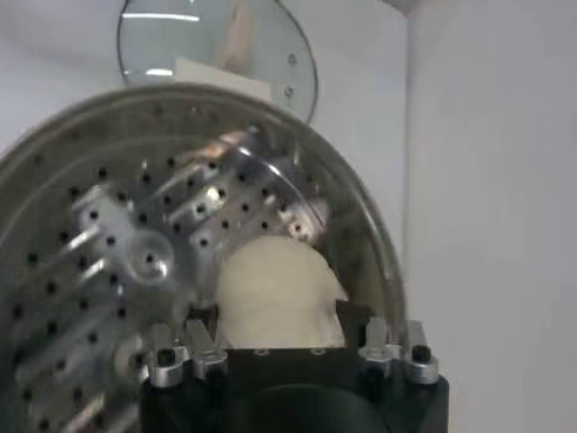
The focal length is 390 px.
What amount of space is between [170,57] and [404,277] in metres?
0.441

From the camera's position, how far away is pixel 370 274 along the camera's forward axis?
0.974 ft

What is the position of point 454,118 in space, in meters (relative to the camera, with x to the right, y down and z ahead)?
(0.241, -0.143, 0.587)

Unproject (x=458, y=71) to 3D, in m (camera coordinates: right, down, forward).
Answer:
(0.257, -0.219, 0.606)

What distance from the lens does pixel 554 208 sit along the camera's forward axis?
0.430 meters

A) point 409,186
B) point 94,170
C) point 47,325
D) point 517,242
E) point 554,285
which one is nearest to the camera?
point 47,325

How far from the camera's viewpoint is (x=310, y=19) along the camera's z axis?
23.80 inches

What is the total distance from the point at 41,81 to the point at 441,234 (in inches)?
21.01

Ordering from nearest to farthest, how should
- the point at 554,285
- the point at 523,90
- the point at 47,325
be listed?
the point at 47,325 → the point at 554,285 → the point at 523,90

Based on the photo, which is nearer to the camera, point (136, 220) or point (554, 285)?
point (136, 220)

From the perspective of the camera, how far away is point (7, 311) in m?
0.235

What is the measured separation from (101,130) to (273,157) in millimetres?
131

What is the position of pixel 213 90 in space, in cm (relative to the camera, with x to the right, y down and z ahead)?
(-5.1, -8.5, 26.1)

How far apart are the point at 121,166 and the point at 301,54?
0.375 m

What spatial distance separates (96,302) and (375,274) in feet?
0.663

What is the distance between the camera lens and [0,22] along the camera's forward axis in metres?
0.416

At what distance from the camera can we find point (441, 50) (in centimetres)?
65.3

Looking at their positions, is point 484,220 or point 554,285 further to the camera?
point 484,220

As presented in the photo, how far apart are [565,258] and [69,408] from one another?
458 mm

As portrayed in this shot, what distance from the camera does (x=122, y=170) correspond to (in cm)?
28.9

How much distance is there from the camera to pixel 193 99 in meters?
0.258

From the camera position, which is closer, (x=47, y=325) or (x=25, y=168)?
(x=25, y=168)

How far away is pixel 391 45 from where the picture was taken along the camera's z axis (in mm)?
670
